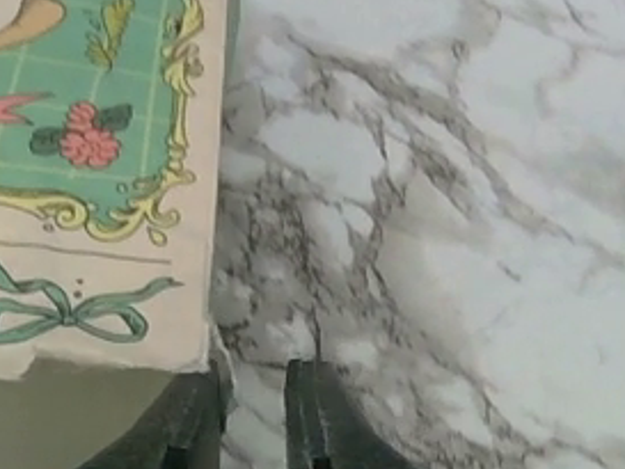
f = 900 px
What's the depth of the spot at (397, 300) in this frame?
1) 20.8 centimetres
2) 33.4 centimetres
2) 33.4 centimetres
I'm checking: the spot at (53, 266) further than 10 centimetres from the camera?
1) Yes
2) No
1) Yes
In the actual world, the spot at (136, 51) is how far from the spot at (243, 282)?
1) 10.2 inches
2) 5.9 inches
2) 5.9 inches
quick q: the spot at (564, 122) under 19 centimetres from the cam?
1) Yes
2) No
2) No
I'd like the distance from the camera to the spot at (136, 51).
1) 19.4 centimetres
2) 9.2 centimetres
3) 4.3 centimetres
1) 19.4 centimetres
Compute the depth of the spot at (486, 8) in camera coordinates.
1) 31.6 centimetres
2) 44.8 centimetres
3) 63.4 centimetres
2) 44.8 centimetres
